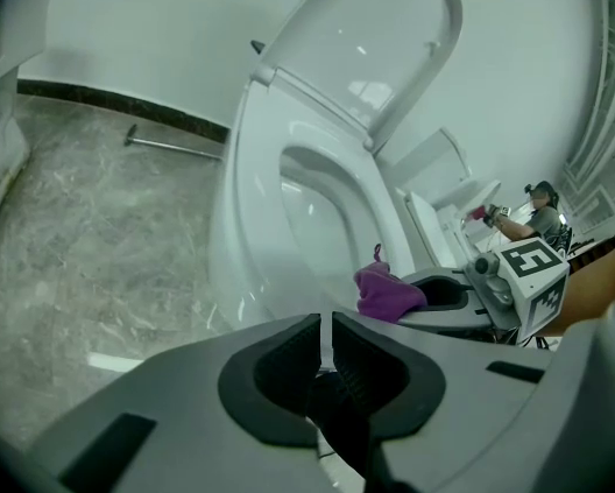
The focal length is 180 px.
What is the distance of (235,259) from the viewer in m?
0.164

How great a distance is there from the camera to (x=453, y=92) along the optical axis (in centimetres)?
52.3

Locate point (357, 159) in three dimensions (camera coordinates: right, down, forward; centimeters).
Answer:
(12.5, -22.4, 40.6)

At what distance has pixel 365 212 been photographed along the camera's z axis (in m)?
0.395

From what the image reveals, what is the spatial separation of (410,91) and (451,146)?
34.1cm

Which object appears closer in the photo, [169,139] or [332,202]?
[332,202]

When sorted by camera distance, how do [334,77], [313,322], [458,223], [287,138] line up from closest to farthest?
[313,322]
[287,138]
[334,77]
[458,223]

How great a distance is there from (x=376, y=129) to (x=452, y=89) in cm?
66.9

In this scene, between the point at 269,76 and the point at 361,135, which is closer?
the point at 269,76

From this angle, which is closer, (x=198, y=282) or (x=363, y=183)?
(x=363, y=183)

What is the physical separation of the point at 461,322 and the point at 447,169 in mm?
818

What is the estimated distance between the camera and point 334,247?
48.1 cm

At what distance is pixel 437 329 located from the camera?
4.97 inches

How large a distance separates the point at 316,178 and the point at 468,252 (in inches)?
60.55

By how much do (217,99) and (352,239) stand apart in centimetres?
80.0

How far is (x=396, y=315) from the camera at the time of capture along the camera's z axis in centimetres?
14.2

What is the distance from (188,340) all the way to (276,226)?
478 mm

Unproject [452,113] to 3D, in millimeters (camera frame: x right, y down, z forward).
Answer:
(816, -742, 636)

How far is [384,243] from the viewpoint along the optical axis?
1.082 feet

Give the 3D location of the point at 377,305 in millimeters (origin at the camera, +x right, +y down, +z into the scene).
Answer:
(63, 55, 151)

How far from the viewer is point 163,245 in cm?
48.0

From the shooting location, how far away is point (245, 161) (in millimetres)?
190

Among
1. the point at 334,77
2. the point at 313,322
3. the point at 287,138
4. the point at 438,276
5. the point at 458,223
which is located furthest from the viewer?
the point at 458,223
